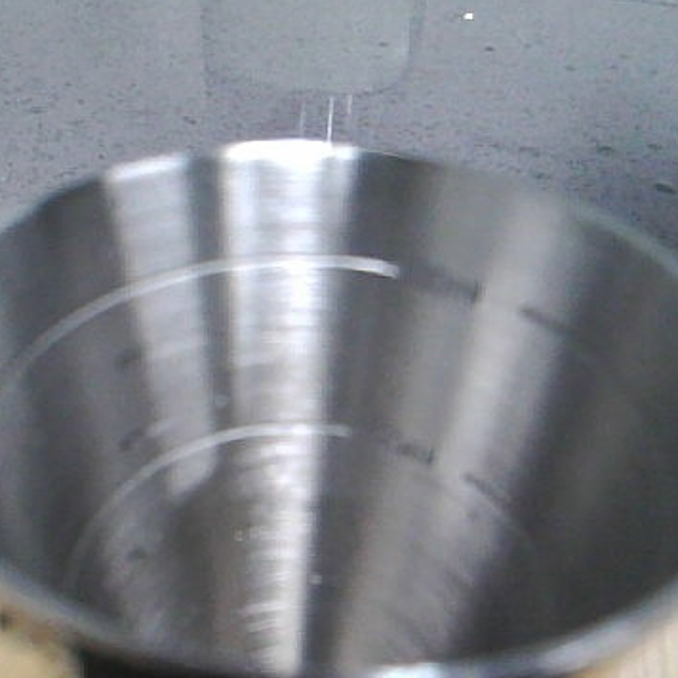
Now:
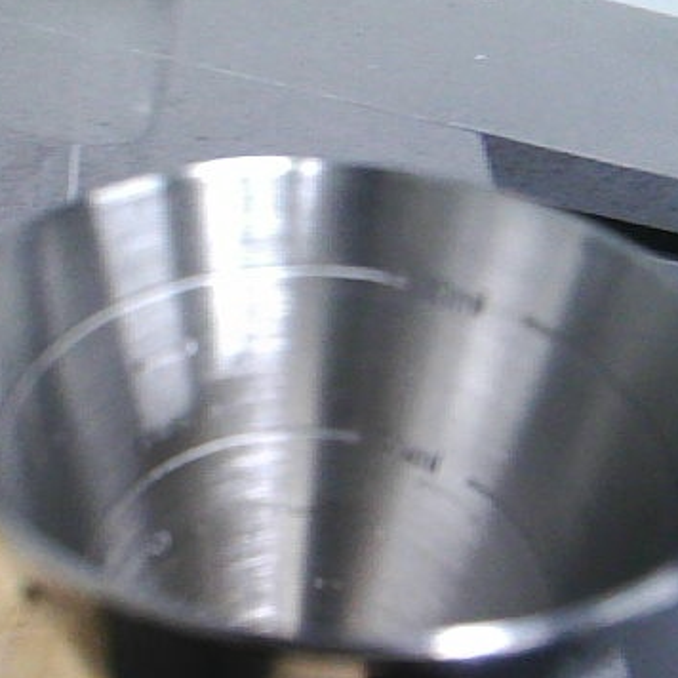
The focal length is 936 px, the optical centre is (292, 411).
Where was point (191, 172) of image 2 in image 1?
moved
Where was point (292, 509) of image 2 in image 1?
moved
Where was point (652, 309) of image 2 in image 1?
moved
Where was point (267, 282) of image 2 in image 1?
moved
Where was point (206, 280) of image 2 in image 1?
moved
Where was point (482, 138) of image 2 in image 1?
out of view
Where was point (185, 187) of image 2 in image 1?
moved
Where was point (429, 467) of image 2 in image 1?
moved
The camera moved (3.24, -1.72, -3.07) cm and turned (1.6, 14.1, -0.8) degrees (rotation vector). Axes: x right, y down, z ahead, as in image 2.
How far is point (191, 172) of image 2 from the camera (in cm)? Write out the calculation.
Same point in image 1: it moved, so can't triangulate
Estimated depth ≈ 9.9 cm
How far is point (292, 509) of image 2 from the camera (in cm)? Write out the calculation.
Same point in image 1: it moved, so can't triangulate
Estimated depth ≈ 12.2 cm
